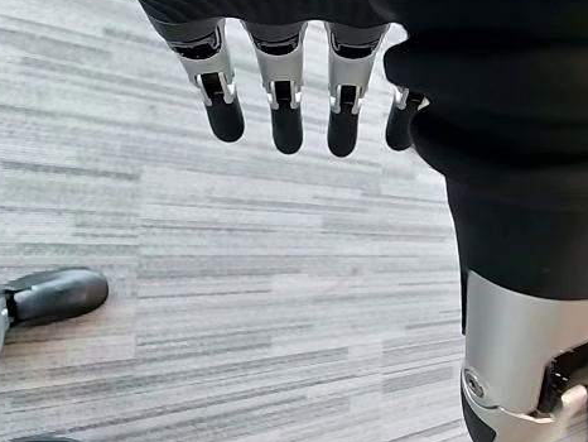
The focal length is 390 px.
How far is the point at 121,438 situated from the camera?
575 mm

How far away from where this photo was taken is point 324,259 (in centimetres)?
74.1

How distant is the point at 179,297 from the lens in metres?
0.620

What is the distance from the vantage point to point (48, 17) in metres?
0.566

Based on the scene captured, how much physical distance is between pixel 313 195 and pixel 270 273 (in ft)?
0.546

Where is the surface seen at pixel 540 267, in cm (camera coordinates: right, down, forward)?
(3.3, 0.6, 5.1)

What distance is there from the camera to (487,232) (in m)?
0.058

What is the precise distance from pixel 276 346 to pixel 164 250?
252mm

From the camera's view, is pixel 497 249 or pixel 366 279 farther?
pixel 366 279

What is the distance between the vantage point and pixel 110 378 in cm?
57.3

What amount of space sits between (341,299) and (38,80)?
0.586m

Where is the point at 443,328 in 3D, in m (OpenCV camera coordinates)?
(0.341, 0.245, 0.876)

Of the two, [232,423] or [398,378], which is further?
[398,378]

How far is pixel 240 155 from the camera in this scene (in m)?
0.674

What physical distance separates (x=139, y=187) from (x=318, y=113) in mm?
348

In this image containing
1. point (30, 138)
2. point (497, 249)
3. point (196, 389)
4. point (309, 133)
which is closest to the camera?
point (497, 249)

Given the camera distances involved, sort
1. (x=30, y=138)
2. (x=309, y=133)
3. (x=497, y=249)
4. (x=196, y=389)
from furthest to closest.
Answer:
1. (x=309, y=133)
2. (x=196, y=389)
3. (x=30, y=138)
4. (x=497, y=249)

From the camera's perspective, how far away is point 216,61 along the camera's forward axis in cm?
14.5

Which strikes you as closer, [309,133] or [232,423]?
[232,423]

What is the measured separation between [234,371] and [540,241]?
0.661 metres

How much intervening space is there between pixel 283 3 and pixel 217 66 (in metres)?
0.069

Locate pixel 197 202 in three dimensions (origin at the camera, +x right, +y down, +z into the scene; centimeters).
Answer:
(-15.2, -2.9, 63.8)

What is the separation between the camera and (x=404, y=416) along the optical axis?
81.2cm
